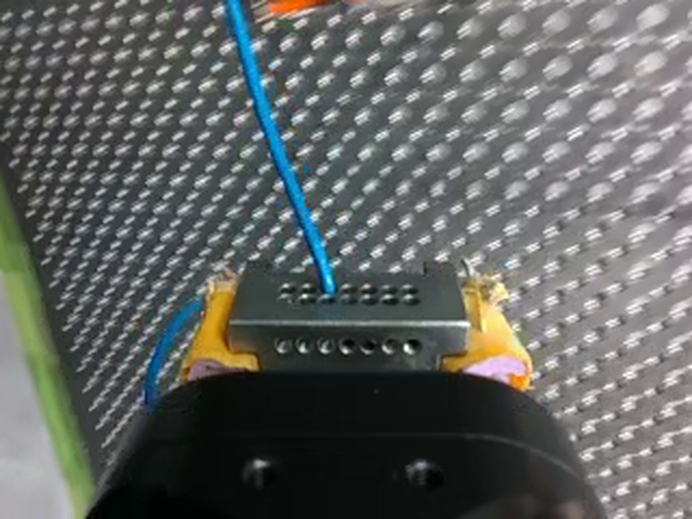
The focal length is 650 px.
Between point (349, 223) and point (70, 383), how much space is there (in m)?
0.33

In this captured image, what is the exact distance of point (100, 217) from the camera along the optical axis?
19.03 inches

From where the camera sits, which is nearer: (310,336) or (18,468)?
(310,336)

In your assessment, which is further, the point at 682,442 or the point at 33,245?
the point at 33,245

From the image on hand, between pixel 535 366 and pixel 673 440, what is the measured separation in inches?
3.34

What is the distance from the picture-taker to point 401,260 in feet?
1.29

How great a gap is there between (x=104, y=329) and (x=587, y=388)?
0.37 m

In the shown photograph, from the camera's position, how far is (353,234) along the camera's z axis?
15.79 inches

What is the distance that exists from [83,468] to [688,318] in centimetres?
54.3

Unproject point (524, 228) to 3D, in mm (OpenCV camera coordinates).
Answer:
(98, -17, 356)

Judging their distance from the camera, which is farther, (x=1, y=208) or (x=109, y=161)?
(x=1, y=208)

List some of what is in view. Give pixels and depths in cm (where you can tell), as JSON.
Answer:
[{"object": "connector", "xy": [344, 314]}, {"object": "blue cable", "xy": [277, 152]}, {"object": "bench", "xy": [591, 163], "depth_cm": 32.9}]

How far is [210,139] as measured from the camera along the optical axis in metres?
0.42

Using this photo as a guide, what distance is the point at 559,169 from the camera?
0.34 meters

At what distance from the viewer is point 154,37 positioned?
40.5 centimetres

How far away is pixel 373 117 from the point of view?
1.205 ft

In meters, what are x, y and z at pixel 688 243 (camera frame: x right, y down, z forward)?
(0.171, -0.008, 0.325)

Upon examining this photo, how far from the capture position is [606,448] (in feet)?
1.27
